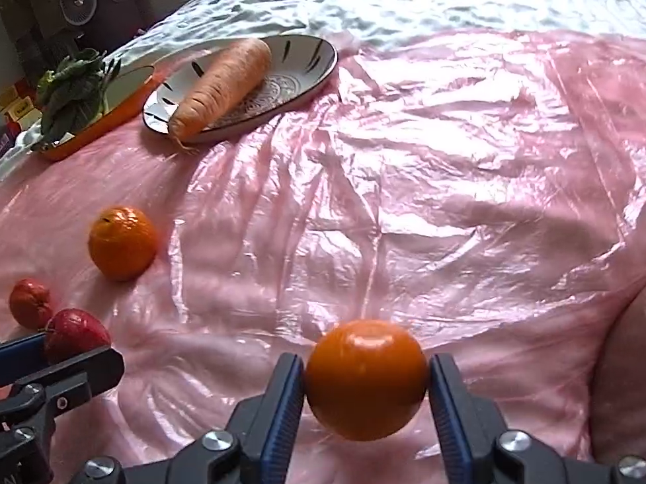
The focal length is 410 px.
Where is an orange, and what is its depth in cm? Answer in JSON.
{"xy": [367, 371], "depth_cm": 10.2}
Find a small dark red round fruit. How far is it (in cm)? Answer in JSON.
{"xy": [73, 332], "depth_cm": 13.6}
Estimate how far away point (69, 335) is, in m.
0.135
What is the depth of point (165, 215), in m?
0.239
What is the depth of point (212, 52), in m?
0.404
